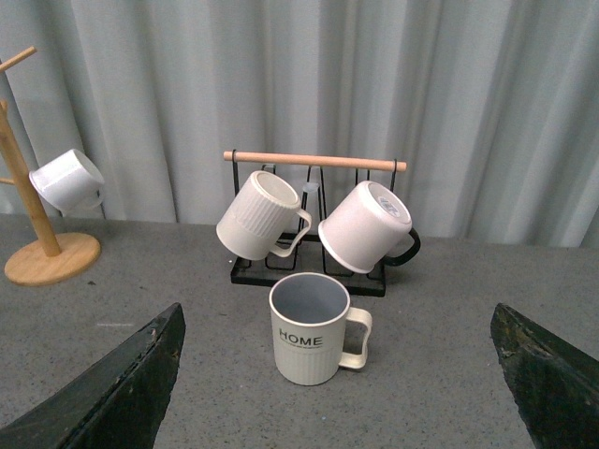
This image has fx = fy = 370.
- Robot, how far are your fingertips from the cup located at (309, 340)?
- The fingertips are 276 millimetres from the cup located at (309, 340).
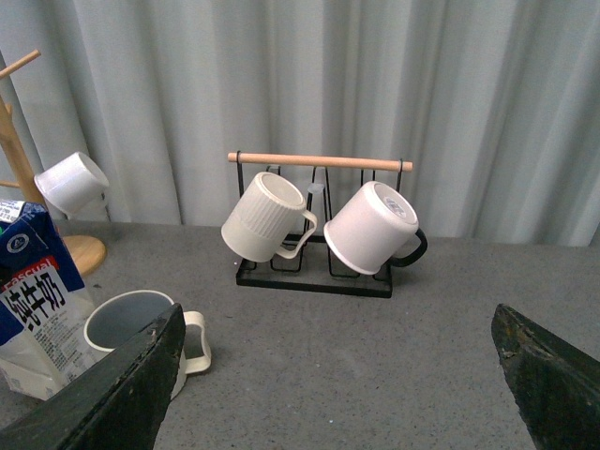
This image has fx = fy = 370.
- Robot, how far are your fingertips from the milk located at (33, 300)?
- The fingertips are 313 millimetres from the milk located at (33, 300).
